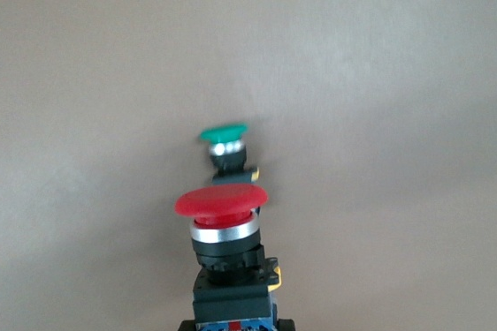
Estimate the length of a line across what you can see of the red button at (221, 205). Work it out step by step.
True size ≈ 4.0 cm
Edges: (176, 212), (266, 200)
Size in pixels = √((266 - 176)² + (212 - 200)²) = 91 px
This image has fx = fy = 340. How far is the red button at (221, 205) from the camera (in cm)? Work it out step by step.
Distance from the camera = focal length · true size / size in pixels = 340 · 4.0 / 91 = 14.9 cm
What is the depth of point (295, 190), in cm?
30.7
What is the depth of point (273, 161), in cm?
30.0
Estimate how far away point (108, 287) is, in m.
0.33
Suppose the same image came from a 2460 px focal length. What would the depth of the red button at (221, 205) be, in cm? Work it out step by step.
Distance from the camera = focal length · true size / size in pixels = 2460 · 4.0 / 91 = 108.1 cm
